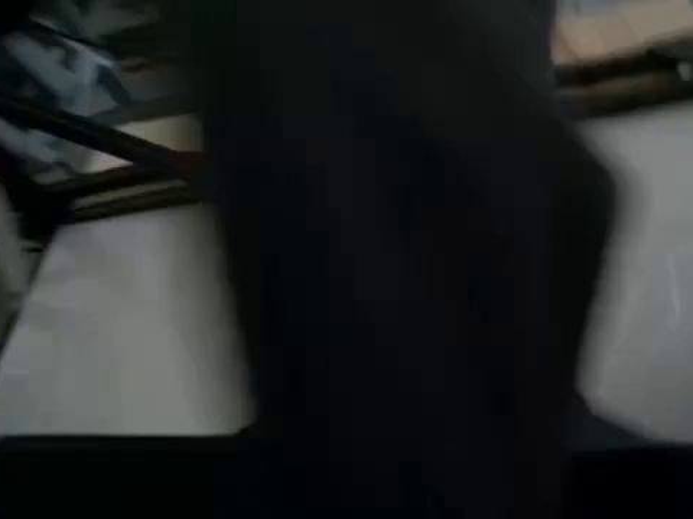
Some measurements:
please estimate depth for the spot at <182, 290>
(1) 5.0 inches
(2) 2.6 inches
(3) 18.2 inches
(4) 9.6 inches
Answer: (3) 18.2 inches
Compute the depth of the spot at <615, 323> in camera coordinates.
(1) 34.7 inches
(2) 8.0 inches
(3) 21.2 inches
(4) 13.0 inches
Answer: (4) 13.0 inches
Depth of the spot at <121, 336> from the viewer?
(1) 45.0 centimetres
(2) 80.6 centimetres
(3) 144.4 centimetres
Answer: (1) 45.0 centimetres
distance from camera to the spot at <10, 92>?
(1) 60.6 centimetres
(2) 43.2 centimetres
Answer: (2) 43.2 centimetres
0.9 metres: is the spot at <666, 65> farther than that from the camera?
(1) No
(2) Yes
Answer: (1) No
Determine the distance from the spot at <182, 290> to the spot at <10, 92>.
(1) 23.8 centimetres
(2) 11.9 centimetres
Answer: (1) 23.8 centimetres
